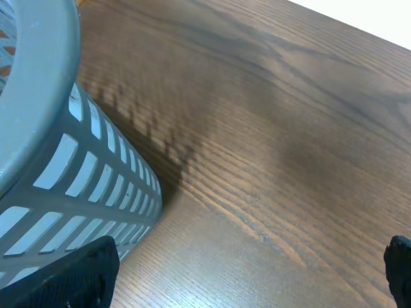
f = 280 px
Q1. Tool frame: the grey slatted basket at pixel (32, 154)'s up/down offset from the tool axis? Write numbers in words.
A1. Twenty-eight millimetres up

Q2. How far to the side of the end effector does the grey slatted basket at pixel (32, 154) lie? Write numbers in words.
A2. Seventy-seven millimetres to the left

